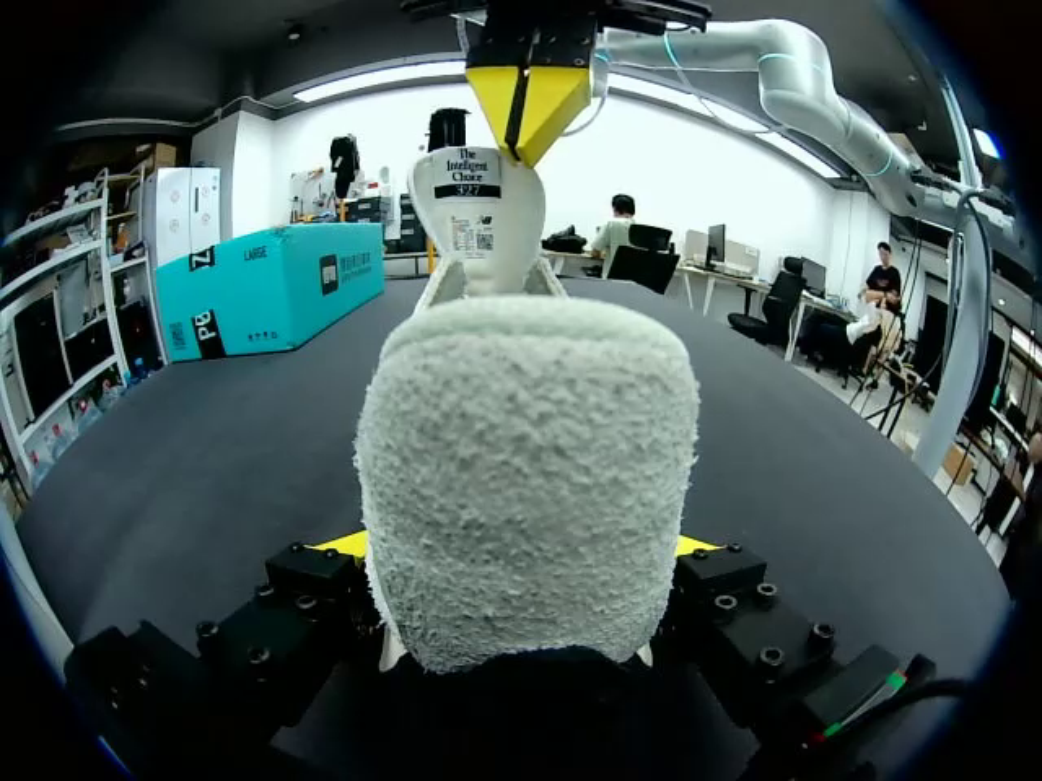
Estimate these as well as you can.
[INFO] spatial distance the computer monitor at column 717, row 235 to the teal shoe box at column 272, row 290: 344.9 centimetres
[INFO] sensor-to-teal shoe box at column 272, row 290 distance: 32.0 centimetres
